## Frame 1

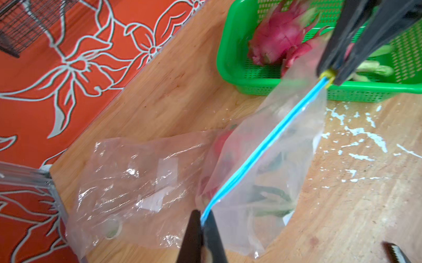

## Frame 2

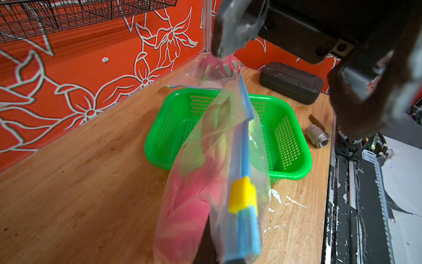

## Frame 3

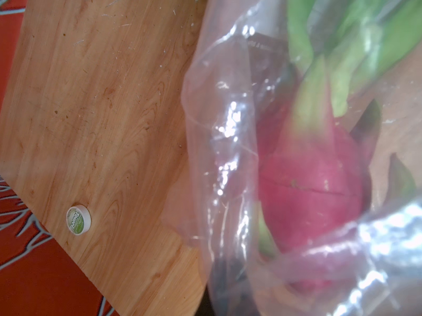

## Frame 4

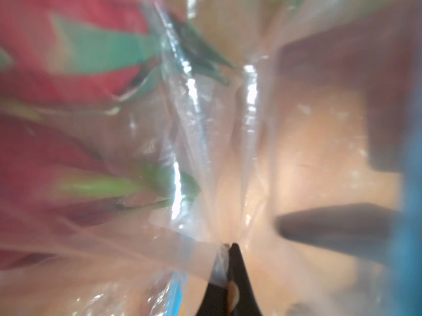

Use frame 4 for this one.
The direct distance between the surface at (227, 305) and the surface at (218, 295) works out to 0.004 m.
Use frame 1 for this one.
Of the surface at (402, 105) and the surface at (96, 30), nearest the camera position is the surface at (402, 105).
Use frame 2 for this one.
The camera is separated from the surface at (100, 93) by 0.546 m.
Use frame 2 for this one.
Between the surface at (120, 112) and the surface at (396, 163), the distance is 0.898 m.
